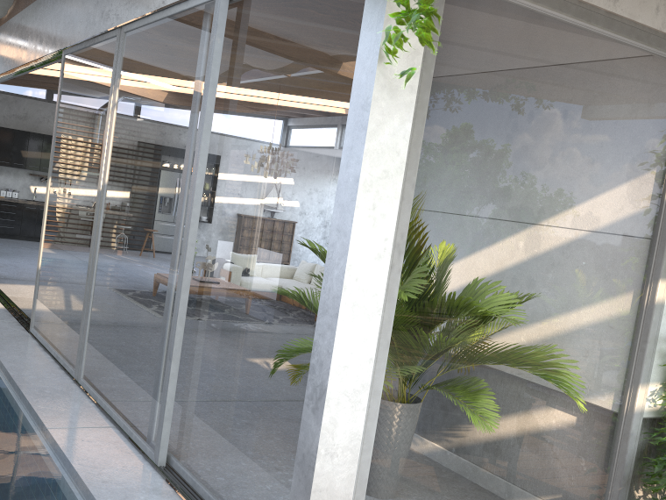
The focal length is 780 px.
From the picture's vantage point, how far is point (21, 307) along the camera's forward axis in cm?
867

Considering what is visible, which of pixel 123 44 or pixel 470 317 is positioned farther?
pixel 123 44

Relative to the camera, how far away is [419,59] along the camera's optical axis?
3062 millimetres

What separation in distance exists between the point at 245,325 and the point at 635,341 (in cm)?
202

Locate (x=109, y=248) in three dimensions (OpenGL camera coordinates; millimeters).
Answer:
(-1626, 10, -5577)

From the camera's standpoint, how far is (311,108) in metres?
3.52

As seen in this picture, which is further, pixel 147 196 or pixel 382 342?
pixel 147 196

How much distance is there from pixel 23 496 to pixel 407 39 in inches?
116

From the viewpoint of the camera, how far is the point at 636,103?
3.86m

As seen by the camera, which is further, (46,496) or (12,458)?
(12,458)

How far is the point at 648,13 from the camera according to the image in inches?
147

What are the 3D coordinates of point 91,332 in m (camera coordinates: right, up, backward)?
(-1.82, -0.62, -5.75)

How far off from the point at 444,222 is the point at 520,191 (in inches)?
17.4

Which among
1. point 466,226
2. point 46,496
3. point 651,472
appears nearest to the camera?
point 466,226

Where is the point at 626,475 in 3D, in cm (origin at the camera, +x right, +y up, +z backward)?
(154, -119, -414)

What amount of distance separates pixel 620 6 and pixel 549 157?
0.76 meters

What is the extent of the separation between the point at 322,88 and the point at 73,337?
12.1 ft

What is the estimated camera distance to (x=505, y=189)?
3471mm

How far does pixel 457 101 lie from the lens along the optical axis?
3264mm

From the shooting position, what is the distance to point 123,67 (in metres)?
5.69

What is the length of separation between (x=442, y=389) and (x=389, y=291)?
1.90ft

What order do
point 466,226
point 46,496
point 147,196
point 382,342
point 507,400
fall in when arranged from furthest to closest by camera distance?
point 147,196, point 46,496, point 507,400, point 466,226, point 382,342

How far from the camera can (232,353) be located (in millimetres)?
3948
